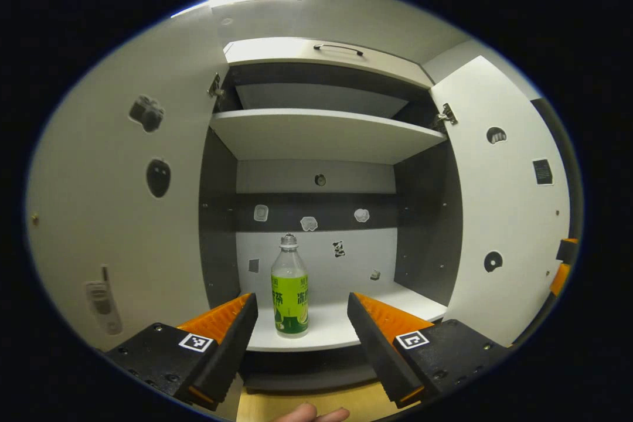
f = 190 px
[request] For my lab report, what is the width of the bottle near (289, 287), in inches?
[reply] ~2.3 in
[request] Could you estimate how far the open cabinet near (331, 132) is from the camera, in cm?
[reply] ~33.2 cm
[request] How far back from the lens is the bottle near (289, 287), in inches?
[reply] ~10.5 in
